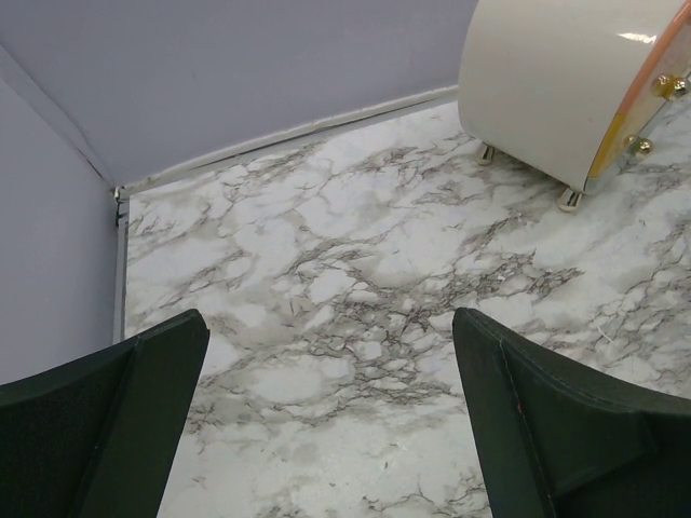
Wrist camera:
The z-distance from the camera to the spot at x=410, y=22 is 58.2 cm.
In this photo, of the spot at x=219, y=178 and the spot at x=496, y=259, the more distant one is the spot at x=219, y=178.
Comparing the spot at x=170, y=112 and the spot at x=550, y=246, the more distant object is the spot at x=170, y=112.
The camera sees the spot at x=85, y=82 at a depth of 54.3 cm.
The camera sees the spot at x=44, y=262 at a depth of 47.9 cm.
